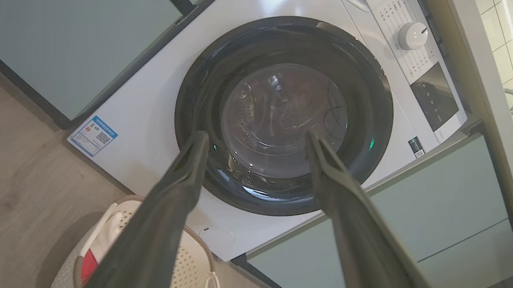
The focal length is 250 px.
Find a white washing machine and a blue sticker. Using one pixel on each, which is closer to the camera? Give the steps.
White washing machine: pixel (288, 64), depth ≈ 53.9 cm
Blue sticker: pixel (96, 134), depth ≈ 60.1 cm
Comparison: 53.9 < 60.1
Closer to the camera: white washing machine
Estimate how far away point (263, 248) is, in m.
0.794
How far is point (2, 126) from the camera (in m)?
0.536
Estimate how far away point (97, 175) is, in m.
0.655
